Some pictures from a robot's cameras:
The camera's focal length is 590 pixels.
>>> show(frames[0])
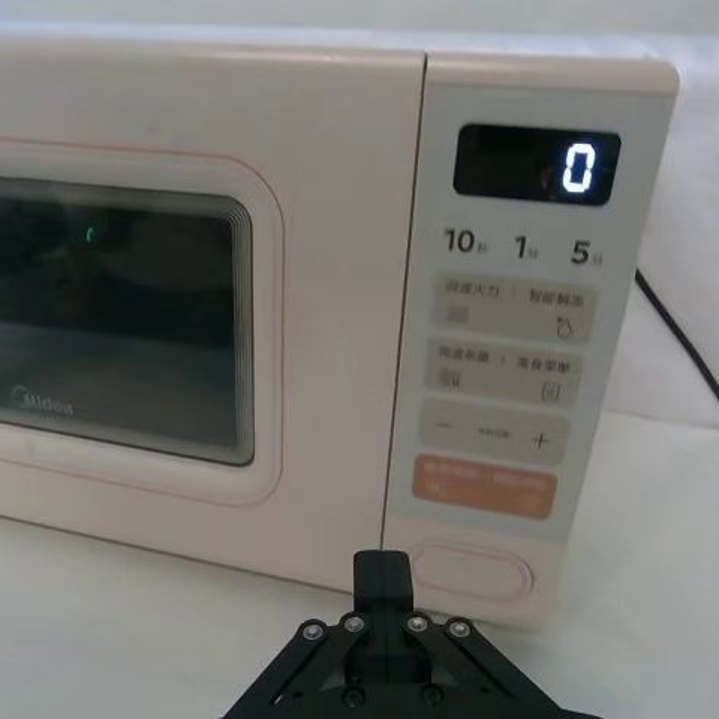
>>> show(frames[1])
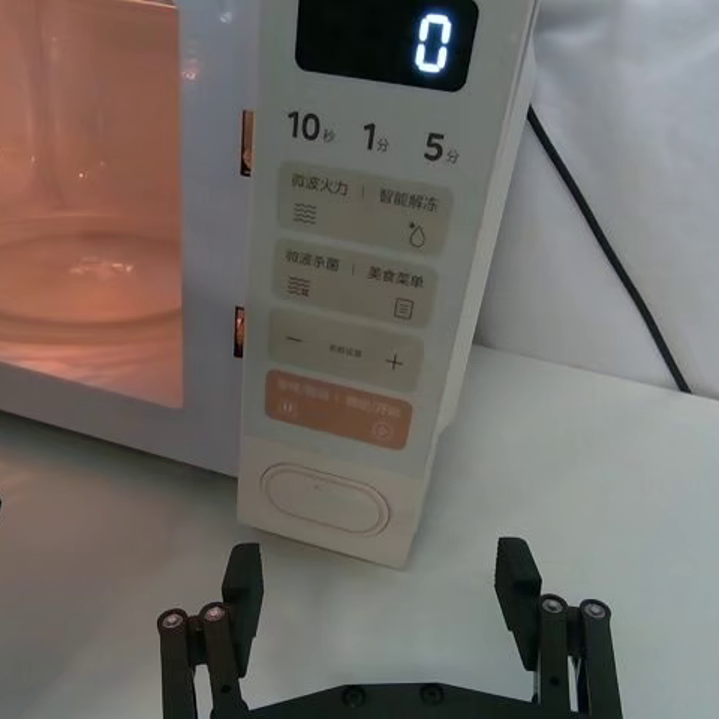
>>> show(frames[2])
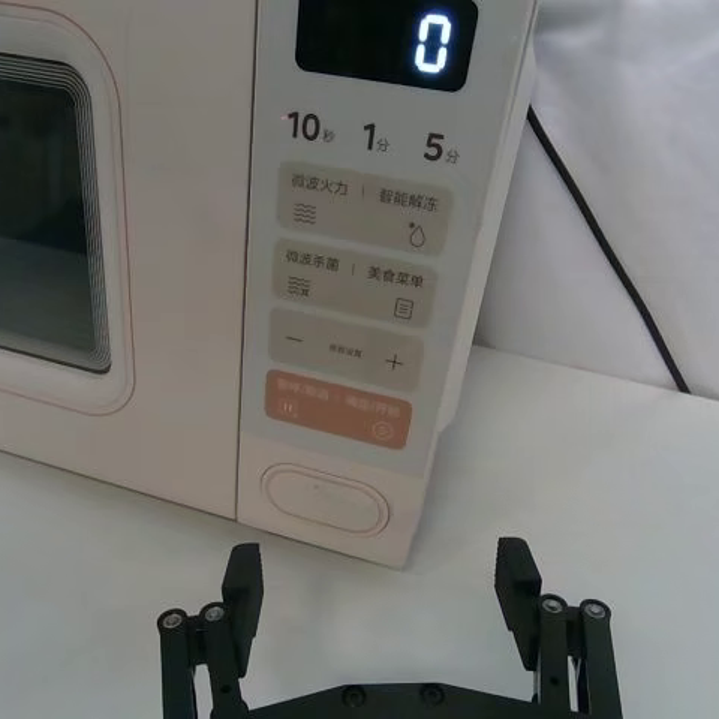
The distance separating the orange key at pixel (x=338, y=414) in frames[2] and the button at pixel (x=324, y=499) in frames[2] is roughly 4.4 centimeters.
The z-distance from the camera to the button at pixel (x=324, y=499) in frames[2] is 25.5 centimeters.
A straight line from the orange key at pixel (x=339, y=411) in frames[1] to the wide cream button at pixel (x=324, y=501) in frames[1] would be 4.7 centimeters long.
